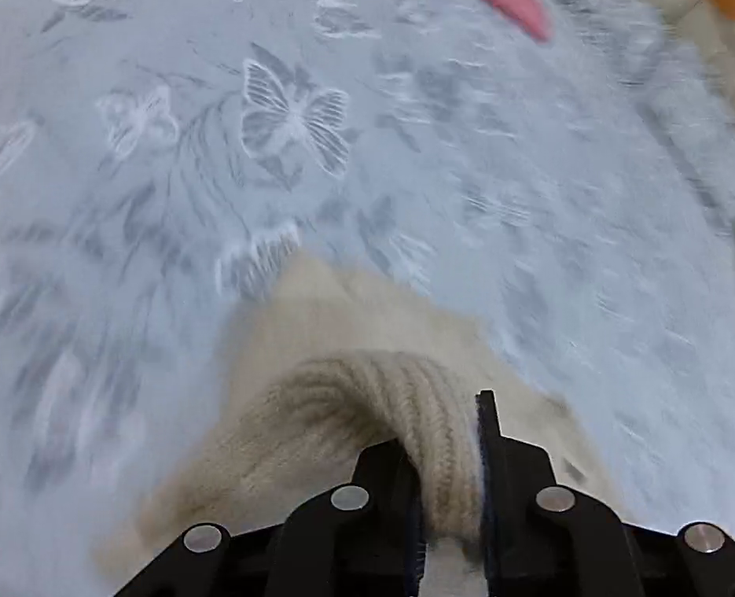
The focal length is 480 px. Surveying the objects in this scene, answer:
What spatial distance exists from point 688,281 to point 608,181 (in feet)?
1.108

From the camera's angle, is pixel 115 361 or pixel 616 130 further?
pixel 616 130

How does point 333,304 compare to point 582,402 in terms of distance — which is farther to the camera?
point 582,402

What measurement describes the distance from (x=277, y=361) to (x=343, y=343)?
0.176ft

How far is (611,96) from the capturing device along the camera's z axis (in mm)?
1065

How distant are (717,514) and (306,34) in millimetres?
988

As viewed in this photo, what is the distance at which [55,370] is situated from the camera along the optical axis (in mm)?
239

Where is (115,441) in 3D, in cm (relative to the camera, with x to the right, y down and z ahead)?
(-15.0, 8.3, 24.7)

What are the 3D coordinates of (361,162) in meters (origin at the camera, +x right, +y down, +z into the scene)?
(-0.008, -0.126, 0.441)

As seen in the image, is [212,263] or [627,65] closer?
[212,263]

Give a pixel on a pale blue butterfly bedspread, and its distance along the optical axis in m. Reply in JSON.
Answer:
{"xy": [205, 138], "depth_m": 0.349}

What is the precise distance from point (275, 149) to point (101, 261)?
0.177 metres

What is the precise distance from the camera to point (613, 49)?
118.0 cm

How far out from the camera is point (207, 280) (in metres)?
0.318

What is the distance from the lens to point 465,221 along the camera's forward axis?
502mm

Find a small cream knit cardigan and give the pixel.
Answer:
(330,405)

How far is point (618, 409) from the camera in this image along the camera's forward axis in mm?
554

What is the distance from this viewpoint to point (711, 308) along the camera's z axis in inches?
38.23

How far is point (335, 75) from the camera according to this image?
46.2cm
